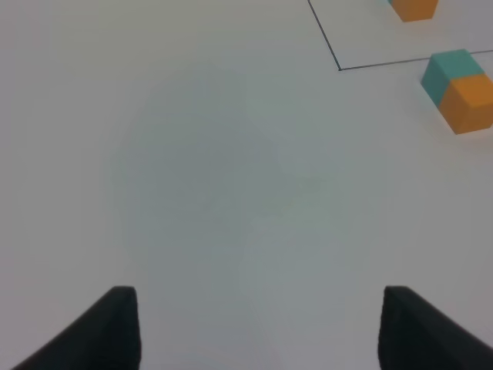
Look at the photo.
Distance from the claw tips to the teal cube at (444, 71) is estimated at 43.7 centimeters.
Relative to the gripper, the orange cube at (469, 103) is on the right.
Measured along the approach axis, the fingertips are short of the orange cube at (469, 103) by 34.8 centimeters.
